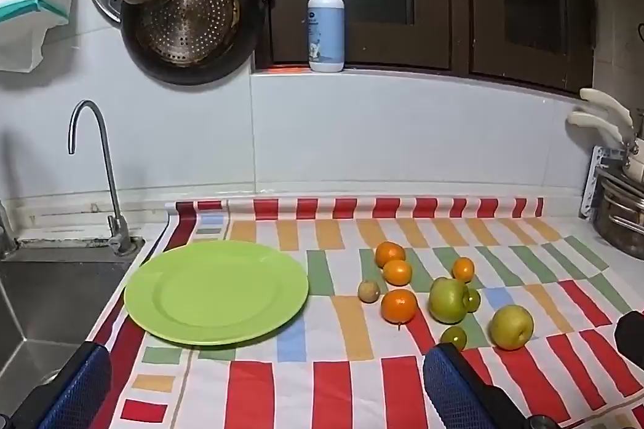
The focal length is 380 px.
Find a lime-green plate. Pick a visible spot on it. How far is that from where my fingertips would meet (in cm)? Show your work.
Where the fingertips would meet: at (267, 336), depth ~ 13.1 cm
Lime-green plate: at (205, 292), depth ~ 45.5 cm
Ahead = object depth - fingertip depth = 45.5 - 13.1 = 32.4 cm
Right of the fingertips ~ -7.6 cm
Down from the fingertips ~ 3.2 cm
Straight-line distance = sqrt(ahead**2 + right**2 + down**2) = sqrt(32.4**2 + (-7.6)**2 + 3.2**2) = 33.4 cm
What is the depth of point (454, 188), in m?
0.637
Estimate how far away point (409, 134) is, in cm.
60.0
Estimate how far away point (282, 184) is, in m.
0.650
